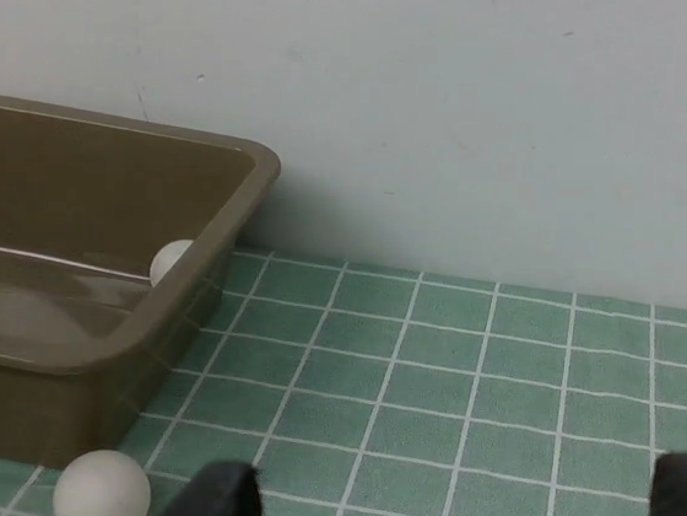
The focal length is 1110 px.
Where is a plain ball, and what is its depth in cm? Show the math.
Pixel: (101, 487)
Edges: (53, 498), (150, 498)
Apparent size = 150 − 53 = 97 px
True size ≈ 4.0 cm
Distance from the camera = focal length × true size ÷ apparent size = 1110 × 4.0 ÷ 97 = 45.8 cm
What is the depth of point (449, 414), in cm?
58.1
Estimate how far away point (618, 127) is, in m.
0.633
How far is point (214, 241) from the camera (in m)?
0.555
